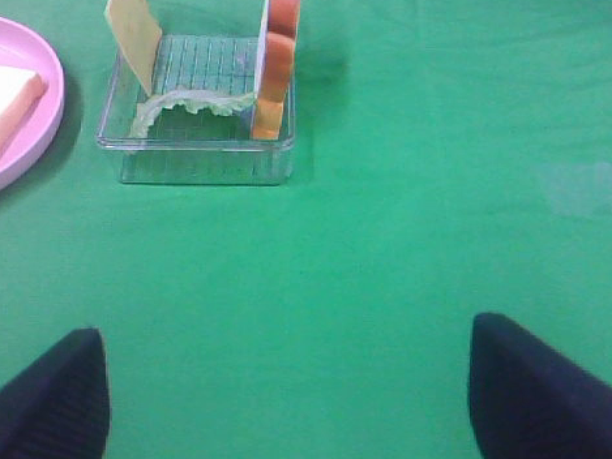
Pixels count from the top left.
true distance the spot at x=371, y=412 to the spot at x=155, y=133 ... 10.0 in
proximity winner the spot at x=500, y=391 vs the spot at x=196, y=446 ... the spot at x=500, y=391
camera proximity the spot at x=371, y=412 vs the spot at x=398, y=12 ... the spot at x=371, y=412
